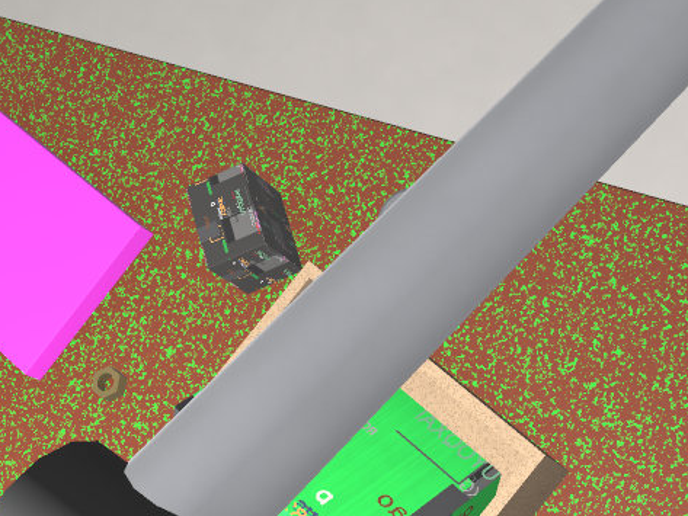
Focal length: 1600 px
Query: Quick one: depth of the nut @ <102, 380>? I need it in cm. No need to be exact. Format: JSON
Result: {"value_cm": 142}
Query: Quick one: depth of the box @ <243, 228>? I need it in cm. No need to be exact. Format: JSON
Result: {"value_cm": 133}
Query: Quick one: depth of the surface at <349, 221>? I need it in cm. No need to be exact. Format: JSON
Result: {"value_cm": 139}
Query: Quick one: depth of the surface at <582, 114>? I need it in cm. No need to be exact. Format: JSON
Result: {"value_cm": 59}
Query: Quick one: depth of the surface at <69, 295>? I need it in cm. No need to be exact. Format: JSON
Result: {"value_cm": 144}
